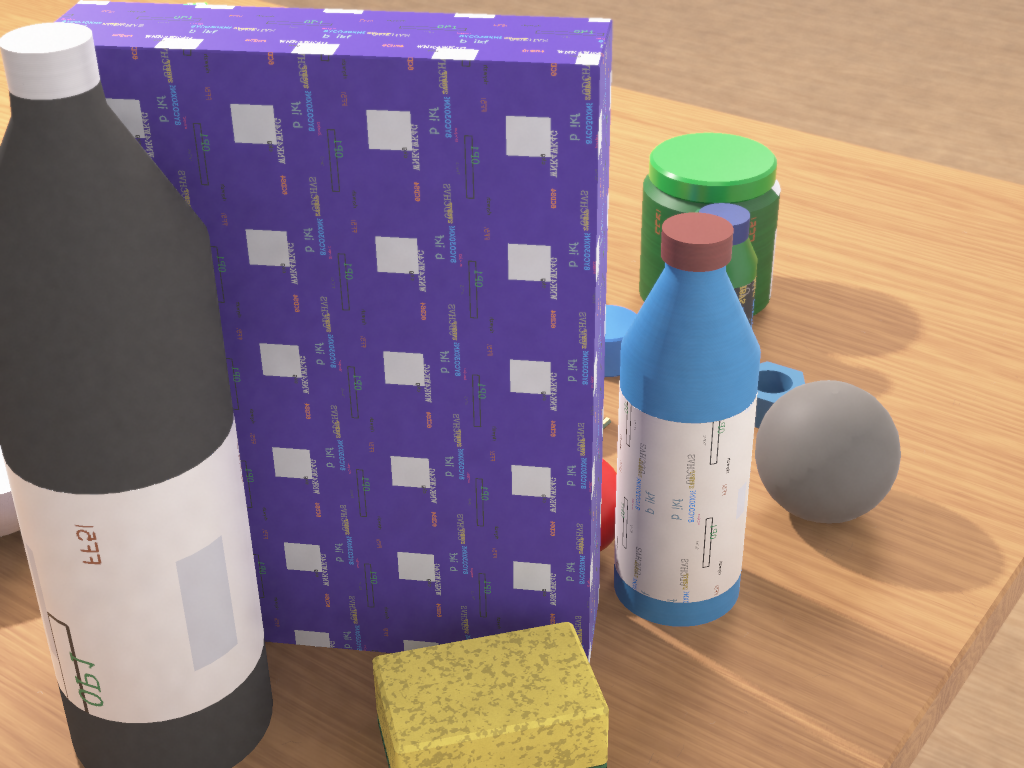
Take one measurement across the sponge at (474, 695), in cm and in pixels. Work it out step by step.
Physical span ≈ 9.4 cm
Edge pixels: (375, 695), (602, 695)
Span in the image = 602 − 375 = 227 px
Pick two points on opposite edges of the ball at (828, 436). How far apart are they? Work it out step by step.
Physical span ≈ 7.1 cm
Edge pixels: (828, 380), (828, 522)
Span in the image = 522 − 380 = 142 px
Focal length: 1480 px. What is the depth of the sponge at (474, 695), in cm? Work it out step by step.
Distance = focal length × physical span / span in the image = 1480 × 9.4 / 227 = 61.3 cm
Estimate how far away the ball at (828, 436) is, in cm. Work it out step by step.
Distance = focal length × physical span / span in the image = 1480 × 7.1 / 142 = 74.0 cm
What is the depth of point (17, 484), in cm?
55.2
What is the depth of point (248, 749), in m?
0.636
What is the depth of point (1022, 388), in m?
0.875
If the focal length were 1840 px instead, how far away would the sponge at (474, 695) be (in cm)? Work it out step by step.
Distance = focal length × physical span / span in the image = 1840 × 9.4 / 227 = 76.2 cm
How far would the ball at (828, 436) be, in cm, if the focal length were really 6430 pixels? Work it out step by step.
Distance = focal length × physical span / span in the image = 6430 × 7.1 / 142 = 321.5 cm
